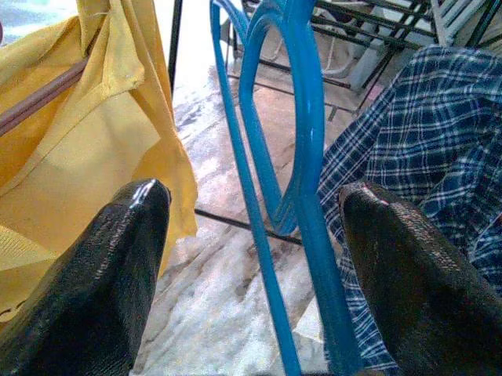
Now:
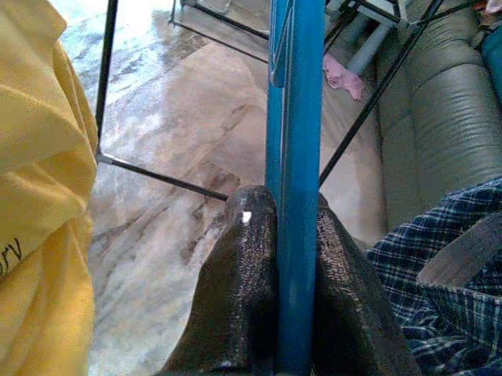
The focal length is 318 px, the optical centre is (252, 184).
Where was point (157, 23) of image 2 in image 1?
[212, 76]
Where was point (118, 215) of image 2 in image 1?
[179, 253]
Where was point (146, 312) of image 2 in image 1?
[203, 347]
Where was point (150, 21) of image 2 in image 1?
[206, 76]
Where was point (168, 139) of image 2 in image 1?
[223, 181]
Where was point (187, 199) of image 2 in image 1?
[241, 237]
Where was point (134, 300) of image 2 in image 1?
[193, 335]
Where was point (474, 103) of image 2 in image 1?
out of view
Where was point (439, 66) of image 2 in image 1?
out of view
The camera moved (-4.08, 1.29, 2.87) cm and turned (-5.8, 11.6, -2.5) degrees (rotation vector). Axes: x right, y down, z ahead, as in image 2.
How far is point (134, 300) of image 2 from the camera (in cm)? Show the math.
In image 1: (193, 335)
Lens distortion: small
Without the rotation = (193, 335) rotated by (5.8, -11.6, 2.5) degrees = (121, 301)
Parallax in x = 121 − 134 = -13 px
Pixels from centre = 121 − 252 = -131 px
Depth = (focal length × move right − pixels from centre × move ahead) ÷ parallax = (318 × (-4.08) − (-131) × 2.87) ÷ (-13) = (-1297.44 − (-375.97)) ÷ (-13) = -921.47 ÷ (-13) = 70.9 cm
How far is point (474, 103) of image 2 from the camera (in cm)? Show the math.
In image 1: out of view, so can't triangulate
Estimated depth ≈ 80.7 cm
